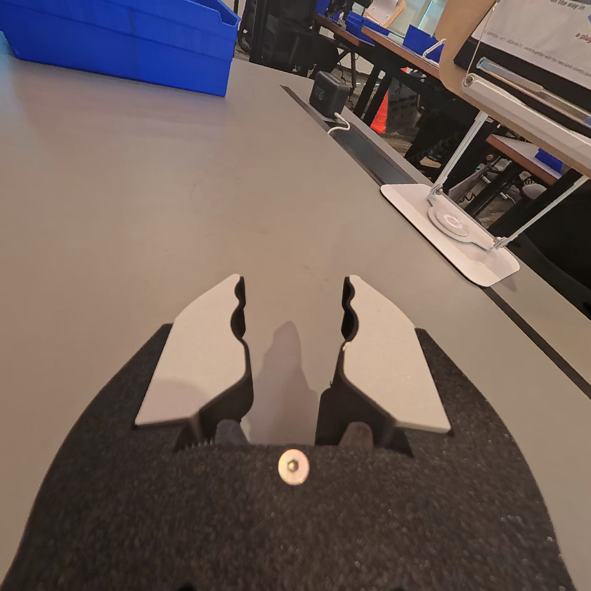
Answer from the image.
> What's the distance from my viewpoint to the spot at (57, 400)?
132 millimetres
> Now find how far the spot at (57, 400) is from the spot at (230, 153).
323 millimetres
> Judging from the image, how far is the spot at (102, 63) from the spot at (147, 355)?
477 millimetres
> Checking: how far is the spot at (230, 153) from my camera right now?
335 millimetres
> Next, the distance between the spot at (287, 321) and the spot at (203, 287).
74 millimetres
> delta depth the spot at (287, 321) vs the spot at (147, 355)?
129 millimetres
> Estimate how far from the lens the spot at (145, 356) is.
77 millimetres
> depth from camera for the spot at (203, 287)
200 millimetres
